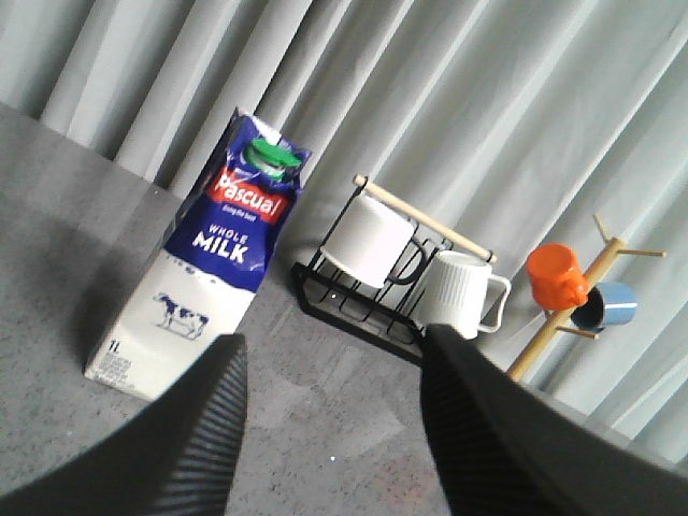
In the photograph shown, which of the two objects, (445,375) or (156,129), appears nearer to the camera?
(445,375)

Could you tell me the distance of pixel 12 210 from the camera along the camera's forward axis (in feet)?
1.600

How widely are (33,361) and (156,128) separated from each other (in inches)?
18.11

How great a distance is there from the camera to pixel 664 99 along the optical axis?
824 millimetres

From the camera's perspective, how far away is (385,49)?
77.6cm

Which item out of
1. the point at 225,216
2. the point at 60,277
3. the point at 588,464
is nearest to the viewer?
the point at 588,464

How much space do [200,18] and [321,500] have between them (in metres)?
0.594

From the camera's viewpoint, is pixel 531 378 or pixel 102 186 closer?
pixel 102 186

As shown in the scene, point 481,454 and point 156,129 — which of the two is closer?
point 481,454

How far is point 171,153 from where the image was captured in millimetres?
774

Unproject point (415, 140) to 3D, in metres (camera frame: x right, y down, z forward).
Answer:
(0.112, -0.148, 0.830)

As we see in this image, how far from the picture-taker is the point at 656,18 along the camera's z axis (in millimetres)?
776

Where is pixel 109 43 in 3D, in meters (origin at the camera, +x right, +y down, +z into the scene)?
(-0.306, -0.247, 0.690)

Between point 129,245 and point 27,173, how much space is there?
0.138 m

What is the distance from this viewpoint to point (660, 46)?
783 mm

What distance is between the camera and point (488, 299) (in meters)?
0.707

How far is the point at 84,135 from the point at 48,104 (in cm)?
5.7

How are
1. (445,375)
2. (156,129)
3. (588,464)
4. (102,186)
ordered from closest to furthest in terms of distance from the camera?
(588,464) < (445,375) < (102,186) < (156,129)

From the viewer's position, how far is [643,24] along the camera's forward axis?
77.8cm

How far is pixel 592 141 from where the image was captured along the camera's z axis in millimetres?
831

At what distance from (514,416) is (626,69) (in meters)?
0.864

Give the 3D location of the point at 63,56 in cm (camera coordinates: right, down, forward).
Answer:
(-38.1, -24.1, 72.2)

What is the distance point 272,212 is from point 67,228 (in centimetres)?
27.9
